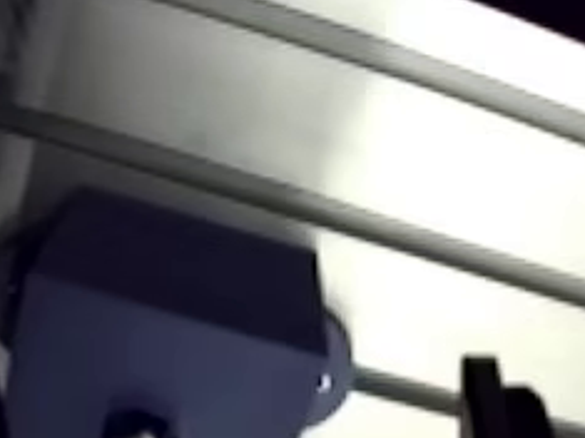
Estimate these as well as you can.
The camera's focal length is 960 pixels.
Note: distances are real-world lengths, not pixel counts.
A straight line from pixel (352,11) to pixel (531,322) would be 115 millimeters long.
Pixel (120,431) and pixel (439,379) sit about 119 millimeters from each other.
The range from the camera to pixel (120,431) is 226 millimeters.
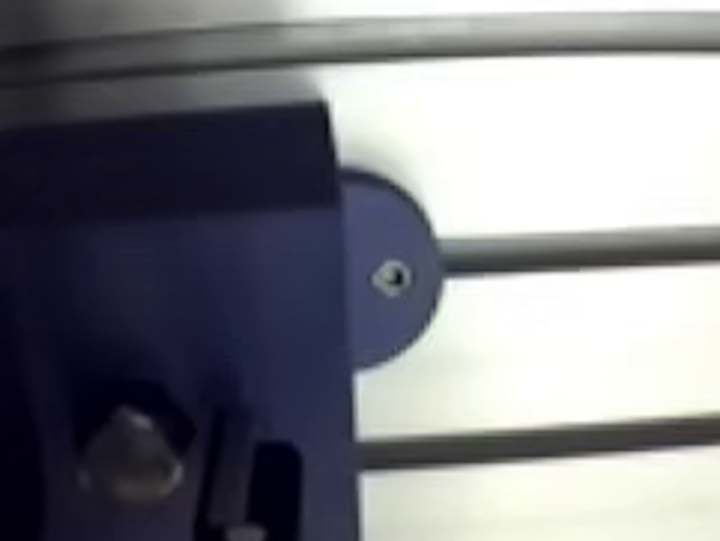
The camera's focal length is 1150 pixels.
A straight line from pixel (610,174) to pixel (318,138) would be 75 millimeters long.
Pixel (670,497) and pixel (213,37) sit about 161 millimeters from each other.
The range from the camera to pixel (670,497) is 284 millimeters.
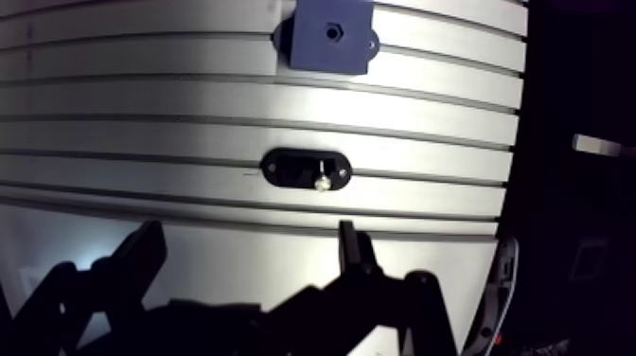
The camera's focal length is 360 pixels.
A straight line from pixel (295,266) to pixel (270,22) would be 296 millimeters long.
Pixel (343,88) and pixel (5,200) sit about 530 millimeters from each other.
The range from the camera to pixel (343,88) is 406 millimeters.
